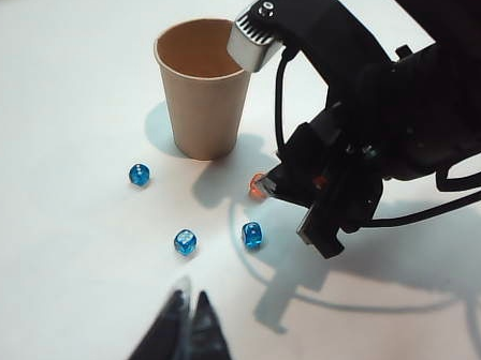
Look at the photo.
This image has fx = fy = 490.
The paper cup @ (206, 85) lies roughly 23.4 centimeters from the fingertips.
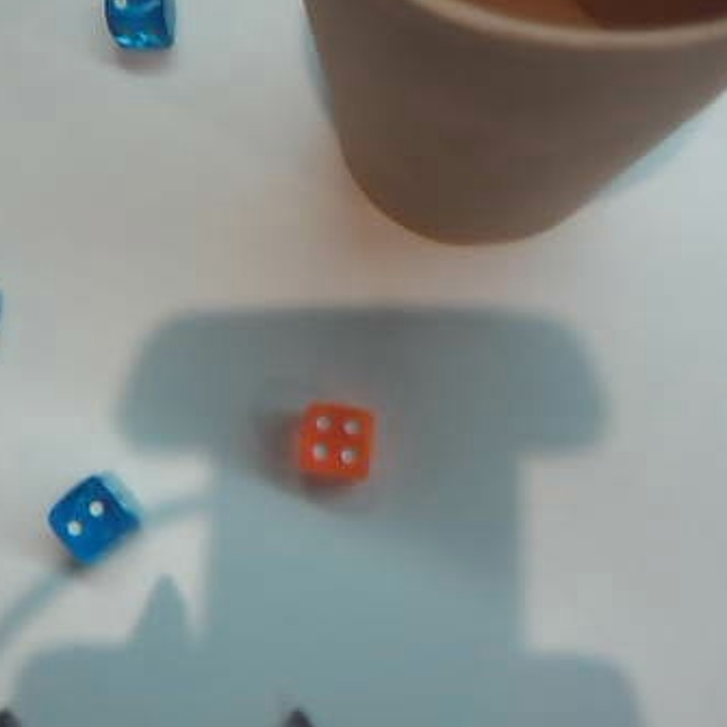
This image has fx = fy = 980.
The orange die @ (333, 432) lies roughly 7.6 centimeters from the fingertips.
